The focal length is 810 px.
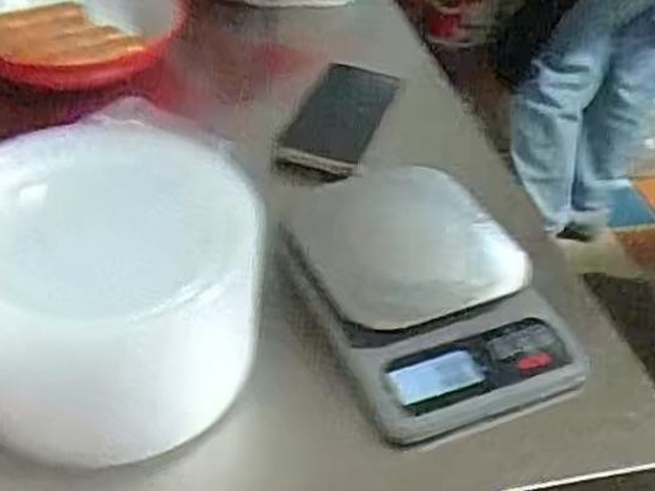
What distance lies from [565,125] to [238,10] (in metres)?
0.865

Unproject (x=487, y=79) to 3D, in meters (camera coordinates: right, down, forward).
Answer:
(0.281, -0.291, 1.422)

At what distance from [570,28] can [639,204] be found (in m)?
0.704

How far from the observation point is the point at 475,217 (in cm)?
53.8

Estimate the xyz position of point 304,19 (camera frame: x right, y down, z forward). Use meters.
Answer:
(-0.023, -0.223, 0.793)

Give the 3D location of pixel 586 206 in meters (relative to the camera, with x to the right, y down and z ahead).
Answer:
(0.525, -0.079, 1.650)

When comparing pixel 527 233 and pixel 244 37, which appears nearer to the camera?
pixel 244 37

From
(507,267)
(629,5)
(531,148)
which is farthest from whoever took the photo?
(531,148)

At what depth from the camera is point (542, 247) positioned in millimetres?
1614

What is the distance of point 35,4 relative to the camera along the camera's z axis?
67.1cm

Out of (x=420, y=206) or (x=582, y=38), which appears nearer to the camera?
(x=420, y=206)

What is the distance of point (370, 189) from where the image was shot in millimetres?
541

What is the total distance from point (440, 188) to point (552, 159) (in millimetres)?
1016

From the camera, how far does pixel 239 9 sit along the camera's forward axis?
78.0 centimetres

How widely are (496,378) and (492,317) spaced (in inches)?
1.58

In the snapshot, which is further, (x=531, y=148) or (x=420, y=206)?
(x=531, y=148)

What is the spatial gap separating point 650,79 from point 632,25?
192 mm

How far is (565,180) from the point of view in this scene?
1561 mm

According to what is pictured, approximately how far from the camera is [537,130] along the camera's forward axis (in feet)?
4.699

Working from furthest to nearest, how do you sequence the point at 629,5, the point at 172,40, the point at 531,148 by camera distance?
the point at 531,148 → the point at 629,5 → the point at 172,40

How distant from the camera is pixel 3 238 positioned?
0.400 metres

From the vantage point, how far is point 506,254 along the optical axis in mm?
512

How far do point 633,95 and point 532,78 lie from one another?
31.2 cm
